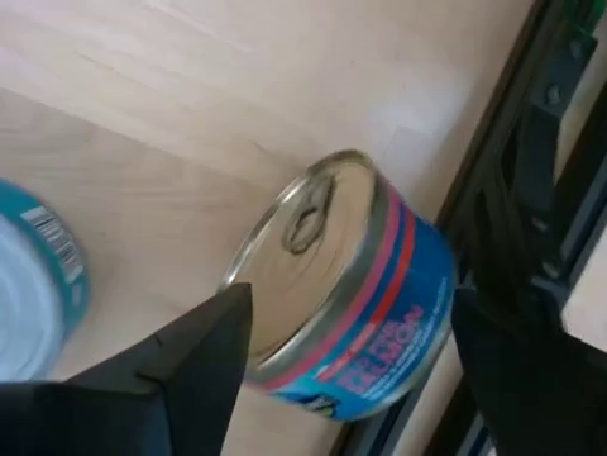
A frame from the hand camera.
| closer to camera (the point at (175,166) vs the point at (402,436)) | The point at (175,166) |
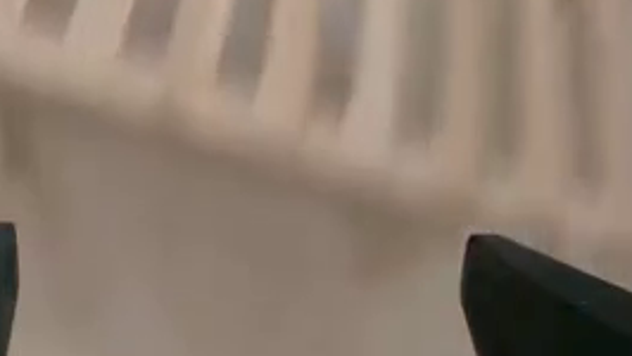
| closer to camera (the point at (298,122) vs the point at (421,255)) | The point at (298,122) |
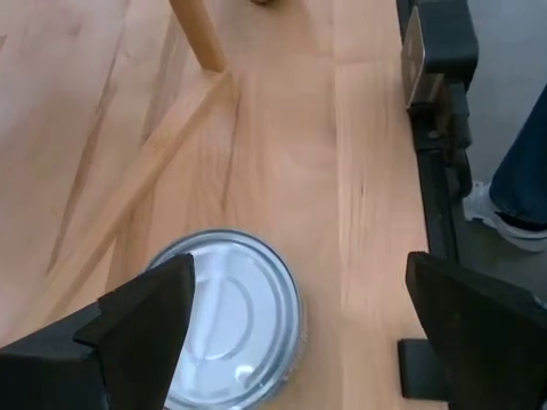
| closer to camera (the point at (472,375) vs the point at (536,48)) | The point at (472,375) |
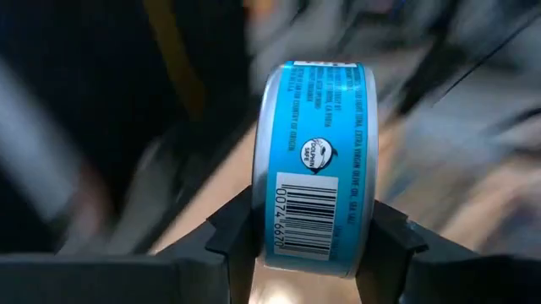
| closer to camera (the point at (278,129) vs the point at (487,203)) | The point at (278,129) |
